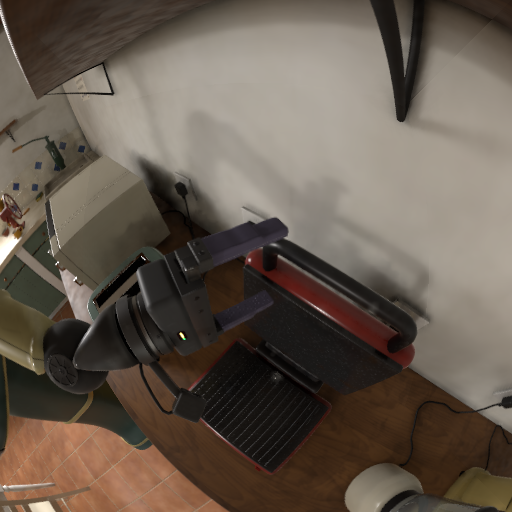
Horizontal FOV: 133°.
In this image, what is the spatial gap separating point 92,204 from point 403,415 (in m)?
1.07

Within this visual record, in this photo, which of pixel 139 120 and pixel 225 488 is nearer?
pixel 225 488

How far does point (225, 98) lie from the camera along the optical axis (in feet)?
0.98

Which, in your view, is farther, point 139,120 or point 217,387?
point 139,120

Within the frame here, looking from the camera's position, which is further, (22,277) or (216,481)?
(22,277)

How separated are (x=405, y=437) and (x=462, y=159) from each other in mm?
639

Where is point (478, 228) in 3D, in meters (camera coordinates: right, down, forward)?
(0.261, -0.032, 0.163)

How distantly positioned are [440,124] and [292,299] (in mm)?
279

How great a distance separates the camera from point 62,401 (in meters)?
0.45

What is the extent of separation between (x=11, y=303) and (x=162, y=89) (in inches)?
19.54

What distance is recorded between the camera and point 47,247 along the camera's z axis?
1.24 m

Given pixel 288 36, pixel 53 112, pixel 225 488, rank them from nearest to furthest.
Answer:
pixel 288 36 < pixel 225 488 < pixel 53 112

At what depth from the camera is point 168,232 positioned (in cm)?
76.5

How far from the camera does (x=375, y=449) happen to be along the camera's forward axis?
1.131 ft

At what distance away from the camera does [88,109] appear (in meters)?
0.85

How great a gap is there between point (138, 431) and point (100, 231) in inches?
41.57

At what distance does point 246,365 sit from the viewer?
1.538 feet

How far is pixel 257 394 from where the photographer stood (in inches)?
16.74

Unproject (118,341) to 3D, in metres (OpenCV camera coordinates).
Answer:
(-0.111, 0.069, 0.145)

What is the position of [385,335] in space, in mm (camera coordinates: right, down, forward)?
(169, 104, 242)

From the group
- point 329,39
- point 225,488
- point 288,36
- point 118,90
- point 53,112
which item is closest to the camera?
point 329,39

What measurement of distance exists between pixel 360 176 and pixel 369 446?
1.997 feet

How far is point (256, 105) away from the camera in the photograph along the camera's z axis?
10.84 inches
